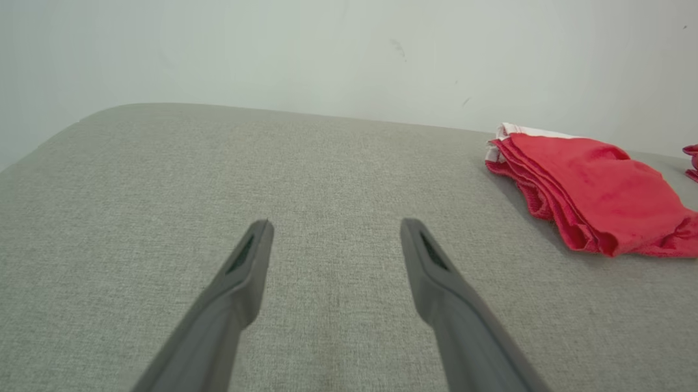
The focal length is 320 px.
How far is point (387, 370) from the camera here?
6.69 inches

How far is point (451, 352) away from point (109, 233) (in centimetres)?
24.1

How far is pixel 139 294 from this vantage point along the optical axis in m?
0.180

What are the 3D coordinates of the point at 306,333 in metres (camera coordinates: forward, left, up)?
(0.177, 0.024, -0.078)

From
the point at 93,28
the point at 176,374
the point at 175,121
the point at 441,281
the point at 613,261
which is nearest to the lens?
the point at 176,374

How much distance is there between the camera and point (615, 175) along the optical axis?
277mm

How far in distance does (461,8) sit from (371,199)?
481mm

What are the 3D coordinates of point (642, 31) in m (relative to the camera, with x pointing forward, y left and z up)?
(0.617, -0.565, 0.317)

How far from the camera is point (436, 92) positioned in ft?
2.117

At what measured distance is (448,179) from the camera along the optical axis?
0.321 meters

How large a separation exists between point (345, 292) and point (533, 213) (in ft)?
0.613

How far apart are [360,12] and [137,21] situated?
0.396m

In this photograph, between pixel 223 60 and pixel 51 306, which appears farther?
pixel 223 60

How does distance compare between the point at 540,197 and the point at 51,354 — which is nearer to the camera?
the point at 51,354

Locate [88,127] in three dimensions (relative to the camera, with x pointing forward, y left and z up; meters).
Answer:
(0.362, 0.317, 0.084)

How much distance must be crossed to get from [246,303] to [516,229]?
25.4 centimetres

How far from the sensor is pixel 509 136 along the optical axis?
320 mm

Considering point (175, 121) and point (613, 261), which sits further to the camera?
point (175, 121)

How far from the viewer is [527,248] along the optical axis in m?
0.255

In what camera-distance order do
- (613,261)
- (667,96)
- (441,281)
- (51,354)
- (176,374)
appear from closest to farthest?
(176,374), (441,281), (51,354), (613,261), (667,96)

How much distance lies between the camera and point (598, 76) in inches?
25.78

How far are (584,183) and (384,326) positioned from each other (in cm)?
21.7

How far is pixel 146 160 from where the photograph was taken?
29.5cm
